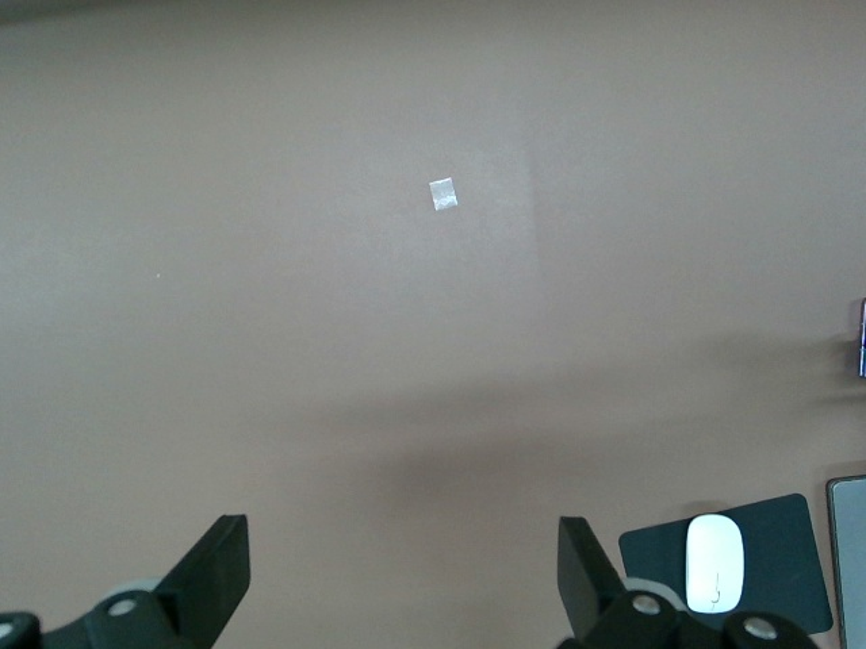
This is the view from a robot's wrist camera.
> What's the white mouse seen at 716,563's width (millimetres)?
58 millimetres
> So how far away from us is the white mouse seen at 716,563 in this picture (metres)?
0.55 metres
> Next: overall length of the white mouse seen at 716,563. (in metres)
0.11 metres
